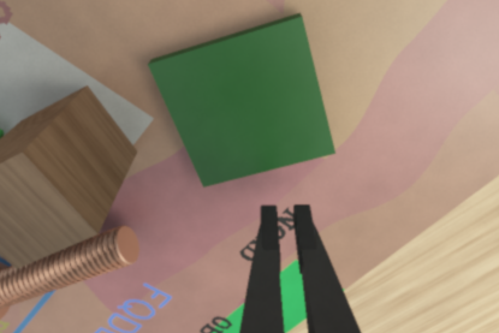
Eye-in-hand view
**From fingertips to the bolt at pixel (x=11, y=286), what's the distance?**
14.4 centimetres

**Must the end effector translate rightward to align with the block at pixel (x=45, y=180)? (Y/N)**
N

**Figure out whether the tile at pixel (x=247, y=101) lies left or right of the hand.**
left

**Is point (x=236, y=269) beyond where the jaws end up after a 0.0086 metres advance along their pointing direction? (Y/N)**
Y

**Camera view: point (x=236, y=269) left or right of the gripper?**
left

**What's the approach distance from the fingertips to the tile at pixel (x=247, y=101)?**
1.4 centimetres

